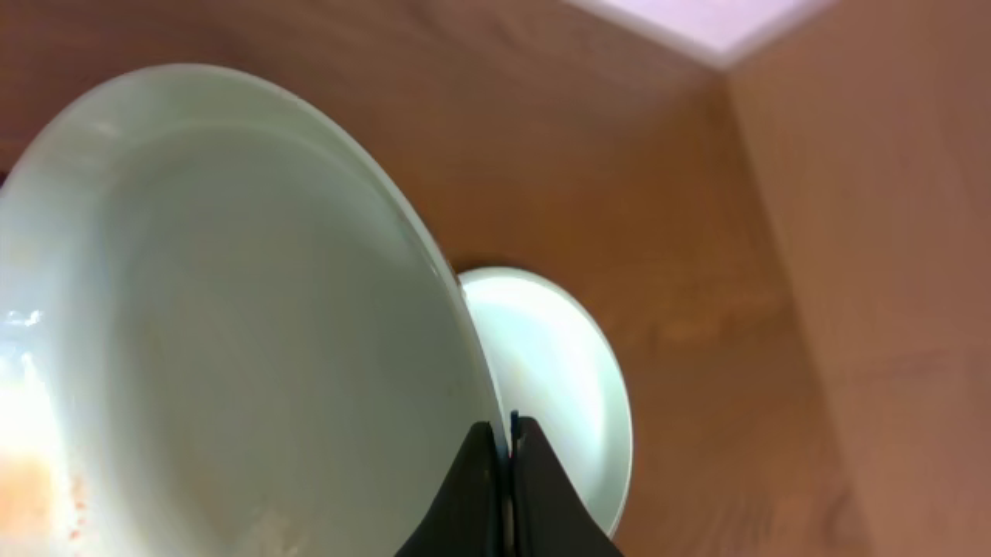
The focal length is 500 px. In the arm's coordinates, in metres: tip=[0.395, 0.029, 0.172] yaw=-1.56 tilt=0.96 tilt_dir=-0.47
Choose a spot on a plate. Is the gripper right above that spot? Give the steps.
Plate: at (242, 341)
Spot straight below the gripper: (428, 463)
Gap right in the picture ≈ -0.040 m
Gap up in the picture ≈ 0.028 m
Picture right, in the arm's axes = (cos(yaw), sin(yaw)) = (cos(-1.56), sin(-1.56)) = (0.011, -1.000)
Picture up, in the arm's axes = (-sin(yaw), cos(yaw)) = (1.000, 0.011)
Move = gap right × picture right + gap up × picture up = -0.040 × (0.011, -1.000) + 0.028 × (1.000, 0.011) = (0.028, 0.040) m
Goal = tip + move = (0.395, 0.029) + (0.028, 0.040) = (0.423, 0.069) m
Length of the move = √(0.028² + 0.040²) = 0.049 m
Lined up (within 0.02 m)? 0.049 ≥ 0.02, so no
